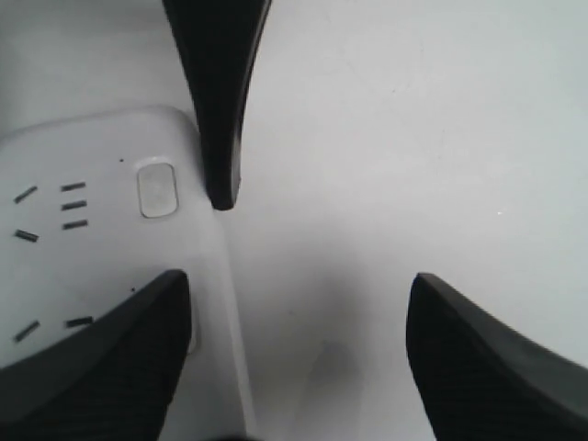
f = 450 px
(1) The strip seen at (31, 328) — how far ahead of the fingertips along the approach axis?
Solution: Counting only the direction the gripper points, the strip seen at (31, 328) is ahead of the jaw tips by 0.008 metres.
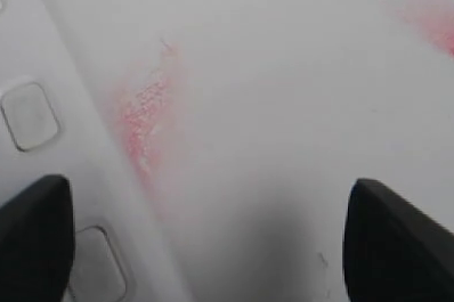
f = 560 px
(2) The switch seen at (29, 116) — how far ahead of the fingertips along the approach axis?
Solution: Counting only the direction the gripper points, the switch seen at (29, 116) is ahead of the jaw tips by 0.031 metres.
